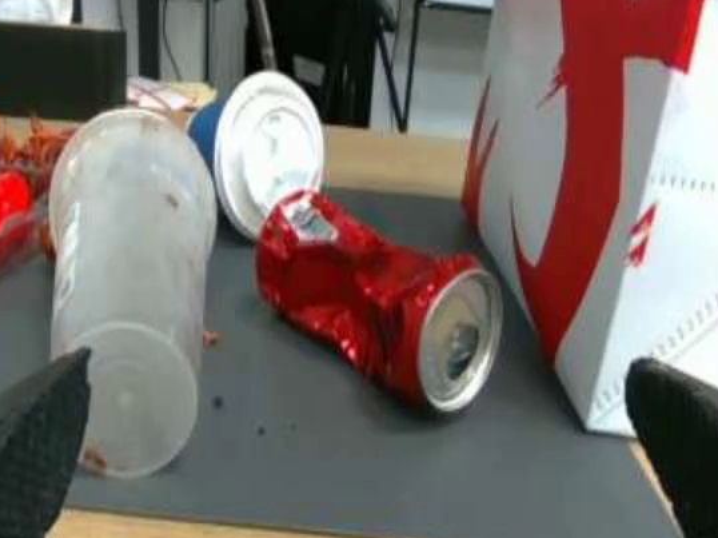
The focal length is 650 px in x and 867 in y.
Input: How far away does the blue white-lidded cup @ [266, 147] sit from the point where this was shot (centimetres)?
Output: around 47.8 centimetres
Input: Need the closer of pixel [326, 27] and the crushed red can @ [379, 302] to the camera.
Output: the crushed red can @ [379, 302]
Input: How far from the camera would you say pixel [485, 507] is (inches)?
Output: around 10.6 inches
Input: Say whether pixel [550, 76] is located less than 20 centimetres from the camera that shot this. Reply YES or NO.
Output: NO
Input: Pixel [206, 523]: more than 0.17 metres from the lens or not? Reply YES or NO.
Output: YES
